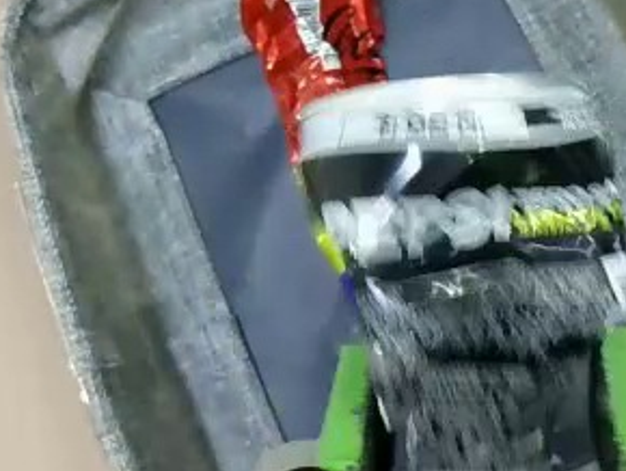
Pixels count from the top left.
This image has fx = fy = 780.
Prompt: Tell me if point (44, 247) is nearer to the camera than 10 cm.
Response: no

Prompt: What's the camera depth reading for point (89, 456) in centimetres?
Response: 33.0

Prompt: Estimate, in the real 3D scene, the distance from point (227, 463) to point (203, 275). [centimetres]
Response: 7.6

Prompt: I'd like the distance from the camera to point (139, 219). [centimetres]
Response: 32.1

